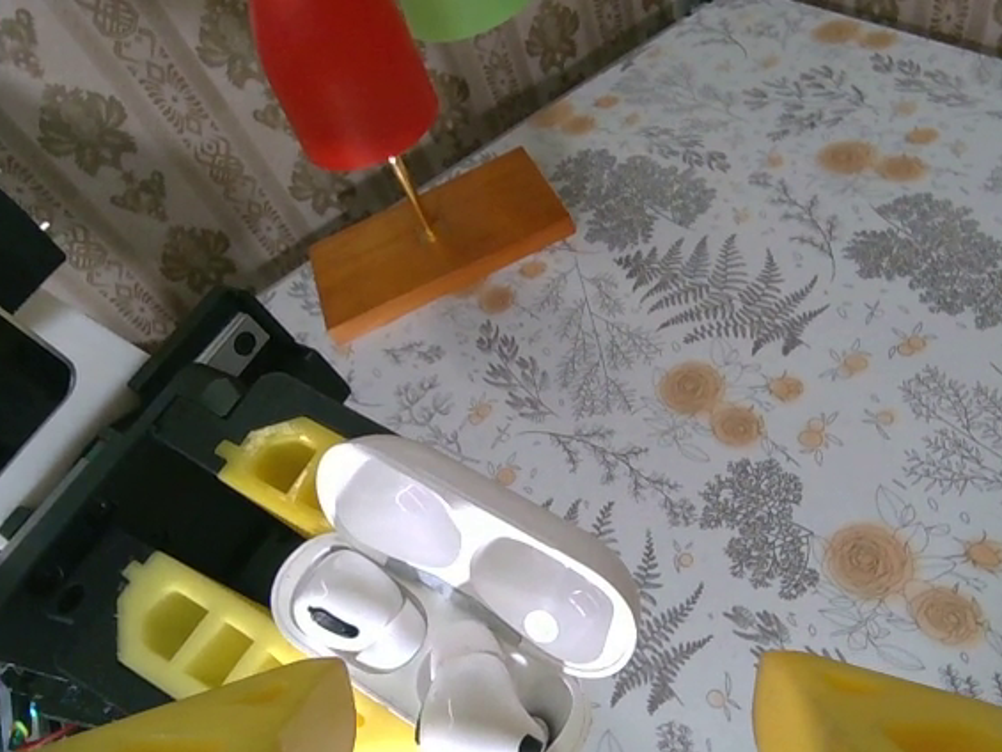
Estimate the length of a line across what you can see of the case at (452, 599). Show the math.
Real size ≈ 4.1 cm
Edge pixels: (392, 711), (512, 491)
Size in the image = √((512 − 392)² + (711 − 491)²) = 251 px
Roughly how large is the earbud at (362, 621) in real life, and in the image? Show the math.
Real size ≈ 2.1 cm
Edge pixels: (312, 571), (404, 663)
Size in the image = √((404 − 312)² + (663 − 571)²) = 130 px
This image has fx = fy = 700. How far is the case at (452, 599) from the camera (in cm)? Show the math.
Distance from the camera = focal length × real size / size in the image = 700 × 4.1 / 251 = 11.4 cm
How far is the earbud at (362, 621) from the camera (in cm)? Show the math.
Distance from the camera = focal length × real size / size in the image = 700 × 2.1 / 130 = 11.3 cm
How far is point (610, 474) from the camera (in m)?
0.420
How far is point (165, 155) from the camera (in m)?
0.590
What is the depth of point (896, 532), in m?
0.354
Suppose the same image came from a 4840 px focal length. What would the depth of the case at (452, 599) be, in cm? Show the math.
Distance from the camera = focal length × real size / size in the image = 4840 × 4.1 / 251 = 79.1 cm
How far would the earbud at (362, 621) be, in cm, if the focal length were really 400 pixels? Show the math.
Distance from the camera = focal length × real size / size in the image = 400 × 2.1 / 130 = 6.5 cm
